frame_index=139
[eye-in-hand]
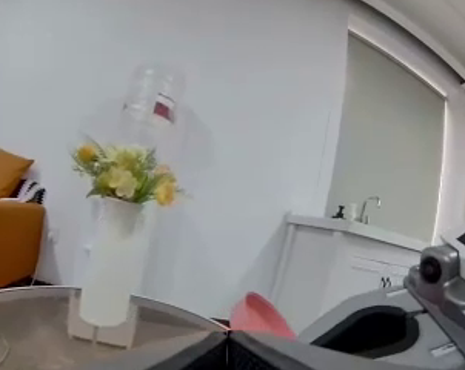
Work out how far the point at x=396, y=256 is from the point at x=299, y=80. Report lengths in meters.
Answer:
roughly 1.24 m
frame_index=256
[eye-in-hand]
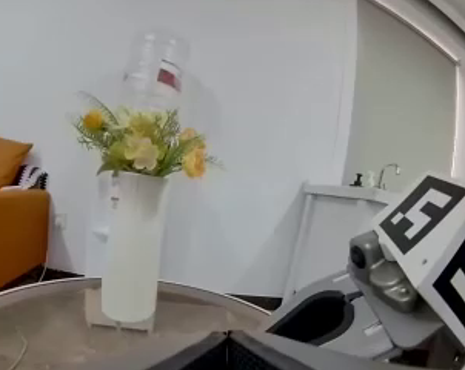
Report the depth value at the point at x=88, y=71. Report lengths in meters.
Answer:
Maybe 1.12 m.
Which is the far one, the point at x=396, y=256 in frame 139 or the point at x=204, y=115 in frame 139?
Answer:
The point at x=204, y=115 in frame 139 is the farther one.
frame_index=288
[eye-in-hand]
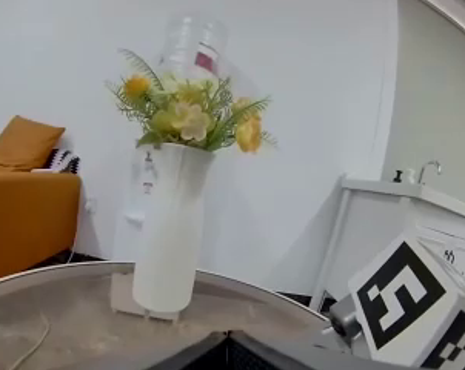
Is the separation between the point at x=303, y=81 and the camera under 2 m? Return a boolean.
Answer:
true
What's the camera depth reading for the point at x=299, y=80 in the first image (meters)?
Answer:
Roughly 1.52 m.
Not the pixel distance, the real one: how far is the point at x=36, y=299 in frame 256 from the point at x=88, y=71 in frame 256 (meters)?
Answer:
Looks like 1.25 m.
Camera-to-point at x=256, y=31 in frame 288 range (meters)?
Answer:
Somewhere near 1.19 m.
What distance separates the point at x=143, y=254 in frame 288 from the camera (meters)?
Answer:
Around 0.31 m.
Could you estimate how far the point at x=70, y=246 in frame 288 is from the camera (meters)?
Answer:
Close to 1.11 m.
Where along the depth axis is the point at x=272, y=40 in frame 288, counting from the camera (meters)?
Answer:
1.20 m or so.
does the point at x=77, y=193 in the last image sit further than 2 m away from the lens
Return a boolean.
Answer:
false
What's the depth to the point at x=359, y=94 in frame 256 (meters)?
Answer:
It's roughly 1.54 m from the lens.
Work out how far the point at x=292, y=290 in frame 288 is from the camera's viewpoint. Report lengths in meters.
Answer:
Maybe 1.25 m.
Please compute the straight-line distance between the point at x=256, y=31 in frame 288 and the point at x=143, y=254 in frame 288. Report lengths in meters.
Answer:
Approximately 1.33 m.
